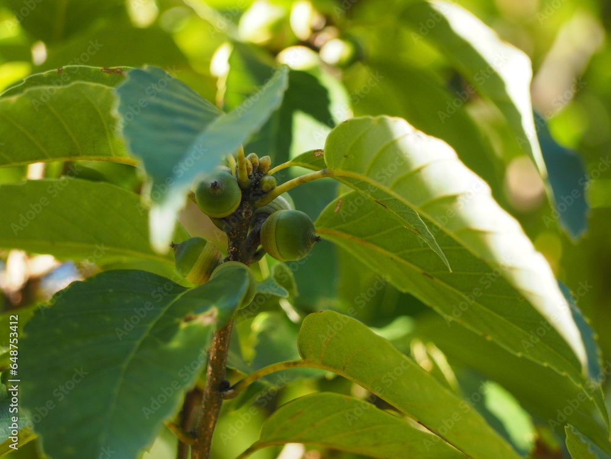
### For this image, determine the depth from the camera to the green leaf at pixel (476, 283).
25.5 cm

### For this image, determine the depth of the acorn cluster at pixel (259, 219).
24.5 cm

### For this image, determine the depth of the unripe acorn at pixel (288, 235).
23.3 cm

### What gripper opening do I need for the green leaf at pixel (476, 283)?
3.5 cm

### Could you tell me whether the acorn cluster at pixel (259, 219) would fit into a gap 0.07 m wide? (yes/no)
Yes

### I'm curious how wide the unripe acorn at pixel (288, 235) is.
1.4 cm

